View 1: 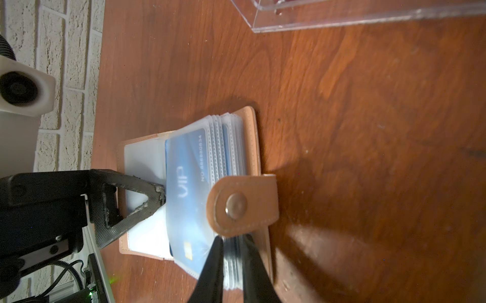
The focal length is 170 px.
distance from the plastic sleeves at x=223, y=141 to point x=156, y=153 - 90 mm.
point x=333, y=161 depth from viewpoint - 79 mm.
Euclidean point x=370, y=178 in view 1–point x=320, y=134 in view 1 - 26 mm.
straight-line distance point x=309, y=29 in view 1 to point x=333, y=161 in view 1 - 63 mm.
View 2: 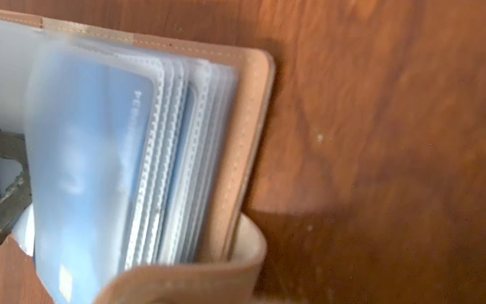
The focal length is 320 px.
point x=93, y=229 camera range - 88 mm.
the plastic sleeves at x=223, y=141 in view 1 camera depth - 100 mm.
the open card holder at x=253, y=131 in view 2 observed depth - 85 mm.
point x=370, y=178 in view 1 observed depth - 70 mm.
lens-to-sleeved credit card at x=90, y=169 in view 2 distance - 87 mm.
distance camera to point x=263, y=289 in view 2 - 88 mm.
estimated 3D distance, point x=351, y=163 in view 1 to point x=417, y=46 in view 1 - 45 mm.
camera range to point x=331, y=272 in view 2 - 80 mm.
